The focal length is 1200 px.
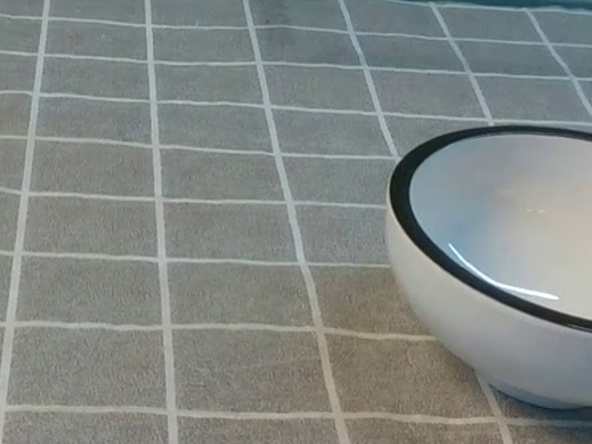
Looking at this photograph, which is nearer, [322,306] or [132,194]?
[322,306]

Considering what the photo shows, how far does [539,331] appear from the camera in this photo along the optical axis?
1.003 ft

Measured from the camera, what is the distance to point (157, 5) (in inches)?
22.60

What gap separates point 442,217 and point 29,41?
0.236 metres

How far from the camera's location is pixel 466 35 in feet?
1.926

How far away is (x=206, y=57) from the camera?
532 millimetres

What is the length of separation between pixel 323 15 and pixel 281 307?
0.797 feet

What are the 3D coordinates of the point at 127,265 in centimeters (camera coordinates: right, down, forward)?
(-5.5, 1.4, 38.9)

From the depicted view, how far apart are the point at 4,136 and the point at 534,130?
19.4 cm

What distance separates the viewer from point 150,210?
41.8 cm

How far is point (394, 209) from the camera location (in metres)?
0.341

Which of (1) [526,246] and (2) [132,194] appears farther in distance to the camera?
(2) [132,194]

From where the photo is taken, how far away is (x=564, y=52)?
22.97 inches

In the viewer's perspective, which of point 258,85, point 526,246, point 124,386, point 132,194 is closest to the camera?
point 124,386

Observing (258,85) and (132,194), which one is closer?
(132,194)

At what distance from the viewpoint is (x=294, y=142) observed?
0.476 m

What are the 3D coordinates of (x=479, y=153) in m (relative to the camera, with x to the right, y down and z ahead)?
(0.057, -0.021, 0.382)

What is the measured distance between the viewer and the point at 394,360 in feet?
1.199

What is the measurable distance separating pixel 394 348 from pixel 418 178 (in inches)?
2.11

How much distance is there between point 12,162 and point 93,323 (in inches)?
3.91

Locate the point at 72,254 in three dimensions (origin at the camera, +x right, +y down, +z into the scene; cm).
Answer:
(-7.3, 1.1, 38.9)

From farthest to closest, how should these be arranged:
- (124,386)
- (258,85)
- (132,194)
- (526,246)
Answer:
(258,85) → (132,194) → (526,246) → (124,386)

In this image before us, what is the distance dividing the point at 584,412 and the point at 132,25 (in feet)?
0.949
